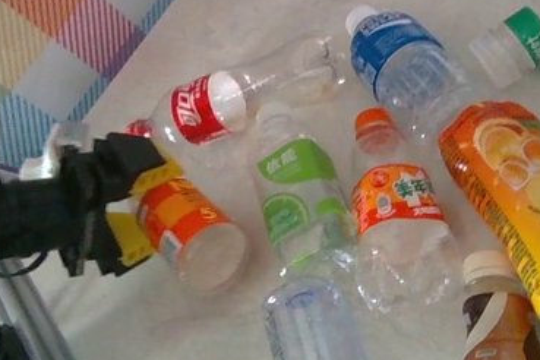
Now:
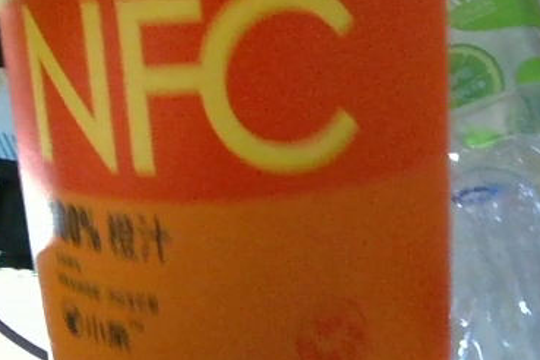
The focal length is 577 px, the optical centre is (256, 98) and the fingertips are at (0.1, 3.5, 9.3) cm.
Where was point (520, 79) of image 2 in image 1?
[319, 212]
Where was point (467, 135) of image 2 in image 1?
[291, 254]
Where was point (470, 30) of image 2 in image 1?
[287, 183]
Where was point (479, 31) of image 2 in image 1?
[292, 183]
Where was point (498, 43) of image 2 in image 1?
[304, 190]
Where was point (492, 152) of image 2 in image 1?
[307, 265]
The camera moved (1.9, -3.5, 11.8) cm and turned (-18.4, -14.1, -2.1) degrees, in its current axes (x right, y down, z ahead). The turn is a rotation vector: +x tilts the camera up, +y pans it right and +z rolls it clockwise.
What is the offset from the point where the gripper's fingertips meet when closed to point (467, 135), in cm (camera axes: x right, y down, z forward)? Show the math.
Match in image 1: (291, 254)
Lens distortion: small
Without the rotation = (291, 254) rotated by (18.4, 14.1, 2.1) degrees = (434, 71)
Disparity in y = 71 - 135 = -64 px
Pixels from centre = 71 - 98 = -27 px
Depth = (focal length * move down - pixels from centre * move ahead) / disparity = (577 * (-3.5) - (-27) * 11.8) / (-64) = (-2019.5 - (-318.6)) / (-64) = -1700.9 / (-64) = 26.6 cm
Right of the camera = (x - centre x) * depth / focal length = (467 - 256) * 26.6 / 577 = 9.7 cm
Down from the camera = (y - centre y) * depth / focal length = (135 - 98) * 26.6 / 577 = 1.7 cm
Offset = (right, down, depth) - fingertips = (9.7, 1.7, 26.6) - (0.1, 3.5, 9.3) = (9.6, -1.8, 17.3) cm
Between the fingers? no
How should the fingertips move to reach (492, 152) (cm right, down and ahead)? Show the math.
Match in image 1: (307, 265)
Lens distortion: small
Without the rotation = (307, 265) rotated by (18.4, 14.1, 2.1) degrees = (449, 82)
Disparity in y = 82 - 152 = -70 px
Pixels from centre = 82 - 98 = -16 px
Depth = (focal length * move down - pixels from centre * move ahead) / disparity = (577 * (-3.5) - (-16) * 11.8) / (-70) = (-2019.5 - (-188.8)) / (-70) = -1830.7 / (-70) = 26.2 cm
Right of the camera = (x - centre x) * depth / focal length = (492 - 256) * 26.2 / 577 = 10.7 cm
Down from the camera = (y - centre y) * depth / focal length = (152 - 98) * 26.2 / 577 = 2.5 cm
Offset = (right, down, depth) - fingertips = (10.7, 2.5, 26.2) - (0.1, 3.5, 9.3) = (10.6, -1.0, 16.9) cm
Between the fingers? no
